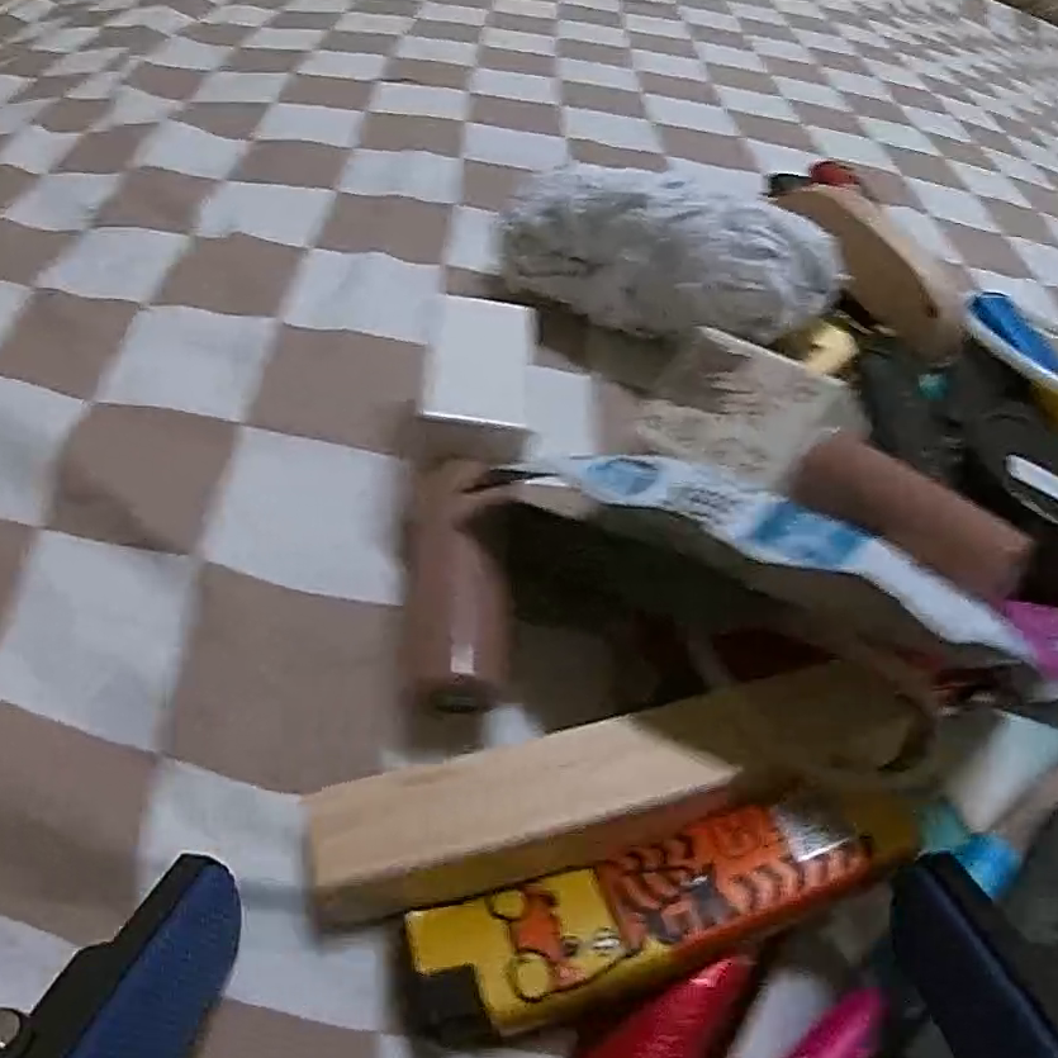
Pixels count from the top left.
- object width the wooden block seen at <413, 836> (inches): 0.8
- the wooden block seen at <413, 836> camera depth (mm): 107
